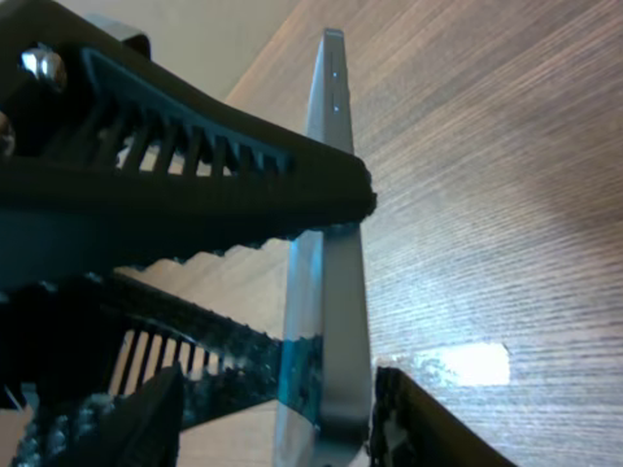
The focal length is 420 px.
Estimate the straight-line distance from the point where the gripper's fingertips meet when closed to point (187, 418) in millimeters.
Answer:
39

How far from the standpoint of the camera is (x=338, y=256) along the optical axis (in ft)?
0.246

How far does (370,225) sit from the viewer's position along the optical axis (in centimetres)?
29.0

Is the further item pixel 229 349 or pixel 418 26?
pixel 418 26

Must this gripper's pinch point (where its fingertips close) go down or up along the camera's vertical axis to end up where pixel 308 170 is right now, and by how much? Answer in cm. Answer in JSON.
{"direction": "up", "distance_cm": 4.6}

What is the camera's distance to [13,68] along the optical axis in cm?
6.4

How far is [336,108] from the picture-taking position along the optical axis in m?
0.108

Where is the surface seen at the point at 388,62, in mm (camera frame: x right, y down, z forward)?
(56, -124, 309)

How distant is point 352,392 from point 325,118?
6.7 cm

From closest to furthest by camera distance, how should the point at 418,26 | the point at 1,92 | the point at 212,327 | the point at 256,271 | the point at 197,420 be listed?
the point at 1,92
the point at 197,420
the point at 212,327
the point at 418,26
the point at 256,271

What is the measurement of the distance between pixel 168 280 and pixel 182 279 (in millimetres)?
65

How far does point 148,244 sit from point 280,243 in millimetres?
321

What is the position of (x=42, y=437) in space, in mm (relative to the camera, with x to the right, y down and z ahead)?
(-71, 54, 106)

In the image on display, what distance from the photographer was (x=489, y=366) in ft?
0.669

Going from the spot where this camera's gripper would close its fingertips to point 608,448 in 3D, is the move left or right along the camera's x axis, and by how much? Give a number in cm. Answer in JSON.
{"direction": "right", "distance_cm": 11.6}

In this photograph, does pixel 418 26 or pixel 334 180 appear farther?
pixel 418 26

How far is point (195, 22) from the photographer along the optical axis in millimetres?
456

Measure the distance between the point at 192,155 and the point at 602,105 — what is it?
18.9cm

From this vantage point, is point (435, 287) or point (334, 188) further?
point (435, 287)

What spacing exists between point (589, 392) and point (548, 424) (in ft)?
0.072

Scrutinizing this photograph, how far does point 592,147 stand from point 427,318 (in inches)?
4.45

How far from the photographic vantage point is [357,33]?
0.349 meters

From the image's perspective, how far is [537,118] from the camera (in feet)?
0.689

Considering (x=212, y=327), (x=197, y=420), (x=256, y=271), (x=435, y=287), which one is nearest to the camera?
(x=197, y=420)

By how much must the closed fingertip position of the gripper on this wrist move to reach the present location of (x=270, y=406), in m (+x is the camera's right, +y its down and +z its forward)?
(-0.027, 0.107, 0.248)

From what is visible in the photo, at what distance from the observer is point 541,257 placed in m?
0.195

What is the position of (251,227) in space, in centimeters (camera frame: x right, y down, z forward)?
(-1.0, -0.1, 6.7)
